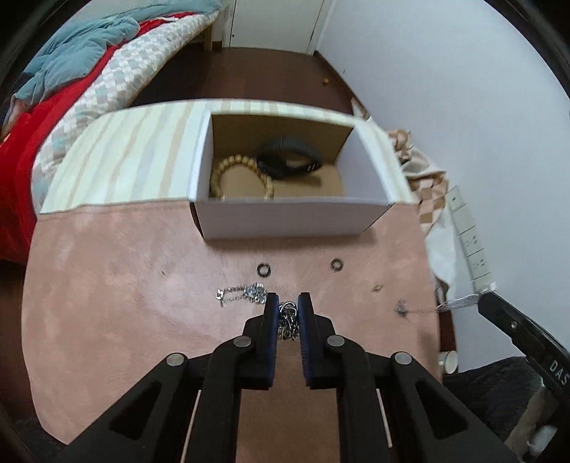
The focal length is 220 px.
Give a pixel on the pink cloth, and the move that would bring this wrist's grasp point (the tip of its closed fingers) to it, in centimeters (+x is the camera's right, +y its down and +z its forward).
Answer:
[125, 285], offset (-16.2, 0.9, 4.3)

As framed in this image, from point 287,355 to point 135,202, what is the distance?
0.235m

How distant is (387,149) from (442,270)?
0.472m

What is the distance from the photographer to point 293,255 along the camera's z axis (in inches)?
8.93

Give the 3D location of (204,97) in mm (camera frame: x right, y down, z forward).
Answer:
(-473, -829, 994)

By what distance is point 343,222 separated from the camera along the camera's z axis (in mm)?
217

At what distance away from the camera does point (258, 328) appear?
0.306ft

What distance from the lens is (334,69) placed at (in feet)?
4.609

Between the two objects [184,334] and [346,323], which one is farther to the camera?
[346,323]

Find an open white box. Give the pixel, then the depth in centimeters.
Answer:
[285,217], 19.3 centimeters

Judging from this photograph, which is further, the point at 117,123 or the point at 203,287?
the point at 117,123

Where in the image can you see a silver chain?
[289, 321]

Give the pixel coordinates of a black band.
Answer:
[285, 160]

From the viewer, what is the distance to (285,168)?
9.93 inches

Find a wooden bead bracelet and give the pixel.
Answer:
[228,171]

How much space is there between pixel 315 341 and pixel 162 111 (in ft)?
1.311

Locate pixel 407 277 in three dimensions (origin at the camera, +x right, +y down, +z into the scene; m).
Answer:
(0.155, 0.045, 0.248)

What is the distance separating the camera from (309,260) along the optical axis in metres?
0.229

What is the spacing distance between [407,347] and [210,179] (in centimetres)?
30.6

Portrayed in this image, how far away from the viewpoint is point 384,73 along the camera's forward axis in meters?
0.882

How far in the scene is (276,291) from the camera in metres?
0.208

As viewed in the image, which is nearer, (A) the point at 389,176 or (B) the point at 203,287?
(B) the point at 203,287
